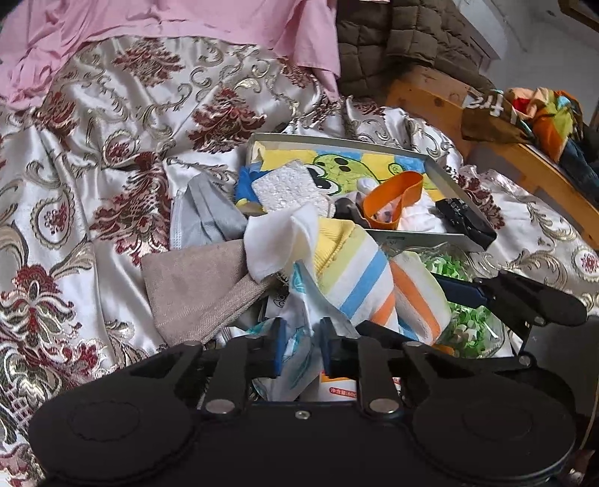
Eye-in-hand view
**Question:** Please compute the straight-line distance between the spot at column 91, row 156 and the spot at column 382, row 351.
A. 43.2 cm
B. 125.5 cm
C. 213.8 cm
D. 73.7 cm
**Answer:** A

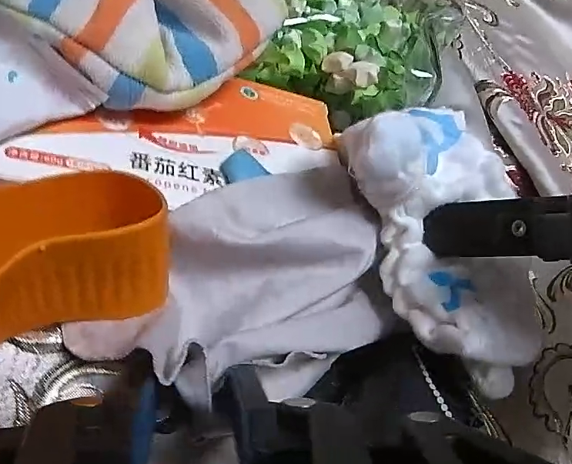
**Question:** Please compute the straight-line distance between the plain white cloth at column 265, row 265 and the spot at column 316, row 442.
A. 13.1 cm
B. 8.2 cm
C. 20.9 cm
D. 33.5 cm
**Answer:** B

